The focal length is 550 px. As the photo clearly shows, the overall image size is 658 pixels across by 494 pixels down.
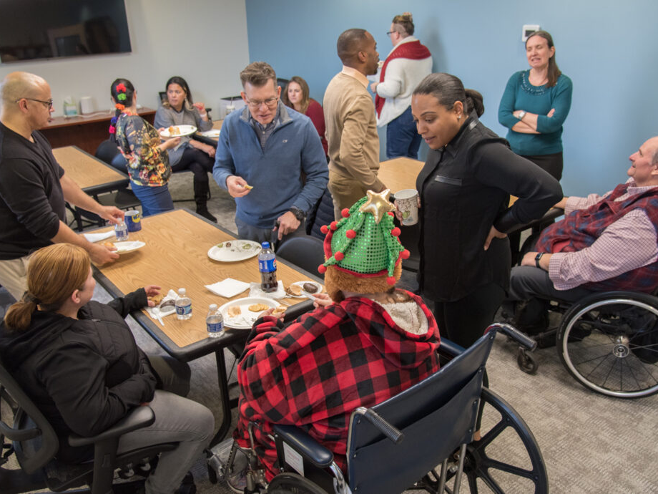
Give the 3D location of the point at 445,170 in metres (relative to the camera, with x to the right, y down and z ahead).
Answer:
(0.43, -0.29, 2.02)

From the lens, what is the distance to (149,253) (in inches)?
103

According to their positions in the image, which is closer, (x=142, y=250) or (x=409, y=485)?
(x=409, y=485)

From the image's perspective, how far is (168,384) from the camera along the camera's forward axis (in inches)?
82.2

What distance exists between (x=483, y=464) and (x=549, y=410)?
2.81 ft

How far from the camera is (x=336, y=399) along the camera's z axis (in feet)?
4.72

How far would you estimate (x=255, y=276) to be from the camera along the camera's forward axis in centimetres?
235

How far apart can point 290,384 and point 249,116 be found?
166 centimetres

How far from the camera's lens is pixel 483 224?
2.05m

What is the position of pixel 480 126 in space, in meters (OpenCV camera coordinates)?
(0.55, -0.44, 1.97)

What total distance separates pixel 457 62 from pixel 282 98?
1.81 m

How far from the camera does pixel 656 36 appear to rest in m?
3.66

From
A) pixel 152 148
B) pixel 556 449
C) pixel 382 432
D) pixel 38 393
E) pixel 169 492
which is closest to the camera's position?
pixel 382 432

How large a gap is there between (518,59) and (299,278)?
3247 mm

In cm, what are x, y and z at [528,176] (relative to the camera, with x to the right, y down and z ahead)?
(69, -24, 187)

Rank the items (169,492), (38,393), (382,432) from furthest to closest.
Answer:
1. (169,492)
2. (38,393)
3. (382,432)

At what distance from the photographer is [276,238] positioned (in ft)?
9.20

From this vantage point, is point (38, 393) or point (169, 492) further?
point (169, 492)

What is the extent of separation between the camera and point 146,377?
1.80 metres

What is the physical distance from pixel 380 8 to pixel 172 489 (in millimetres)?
5016

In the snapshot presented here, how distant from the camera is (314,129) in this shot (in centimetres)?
285

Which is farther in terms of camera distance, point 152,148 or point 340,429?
point 152,148

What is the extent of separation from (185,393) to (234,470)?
1.47ft
